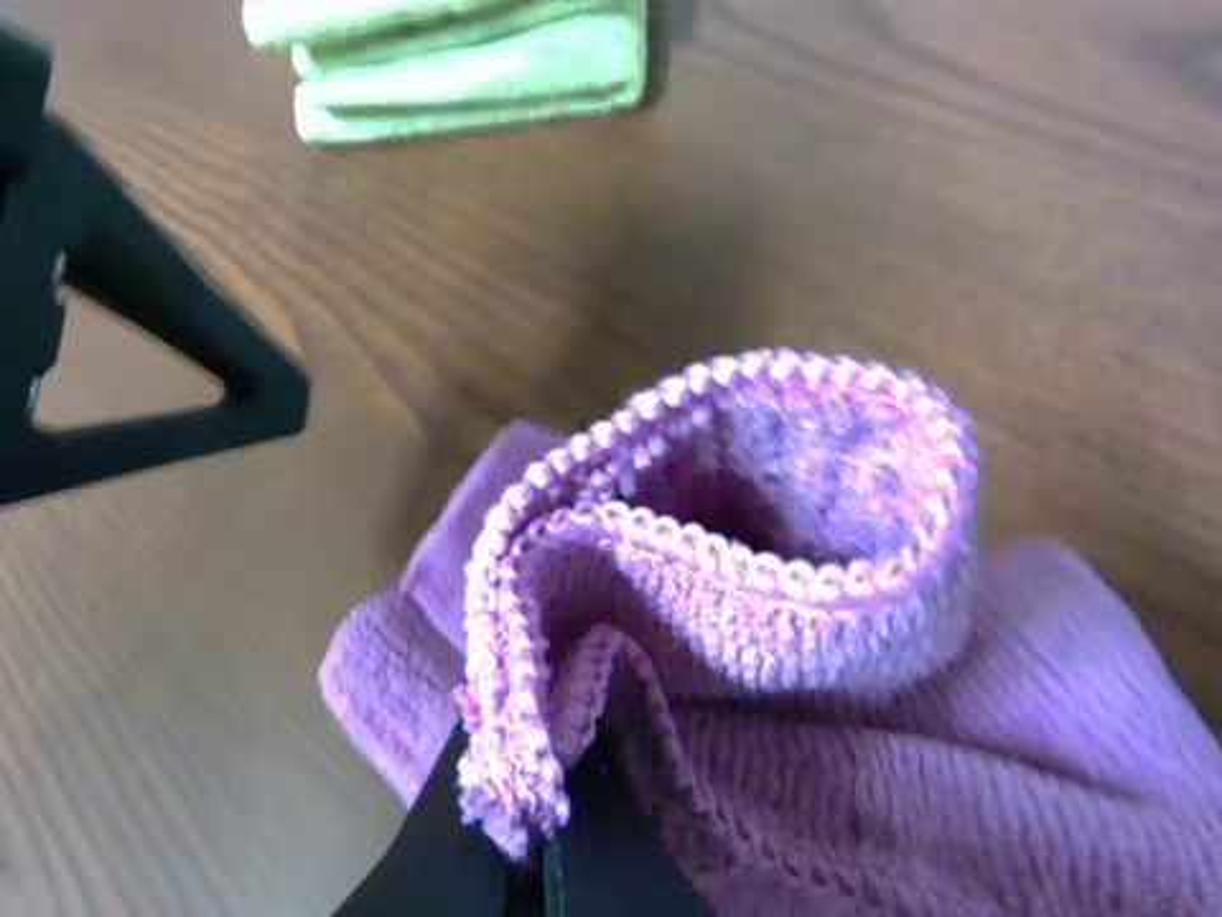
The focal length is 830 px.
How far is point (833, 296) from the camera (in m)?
0.260
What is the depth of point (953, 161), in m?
0.272
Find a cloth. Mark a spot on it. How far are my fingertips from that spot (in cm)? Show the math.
Where the fingertips would meet: pixel (520, 758), depth ≈ 9.5 cm
Cloth: pixel (418, 67), depth ≈ 33.6 cm
Ahead = object depth − fingertip depth = 33.6 − 9.5 = 24.1 cm
Right of the fingertips ≈ -4.2 cm
Down from the fingertips ≈ -19.3 cm
Straight-line distance = √(ahead² + right² + down²) = √(24.1² + (-4.2)² + (-19.3)²) = 31.2 cm
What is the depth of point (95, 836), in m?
0.242
